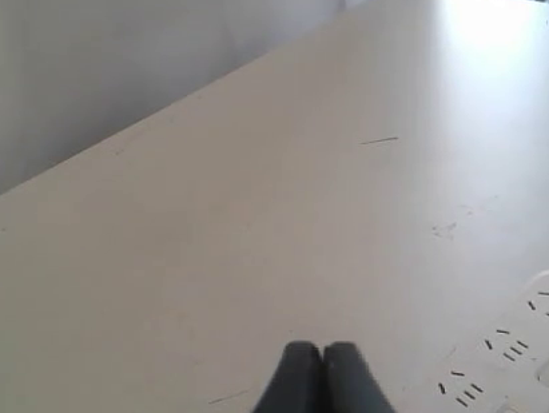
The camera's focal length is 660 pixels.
is pixel (370, 320) behind pixel (405, 205) depth-wise
Yes or no?

no

What's the depth to pixel (508, 280)?

454 millimeters

Between pixel (254, 119) and pixel (482, 2), which is further from where the shot was taken?

pixel (482, 2)

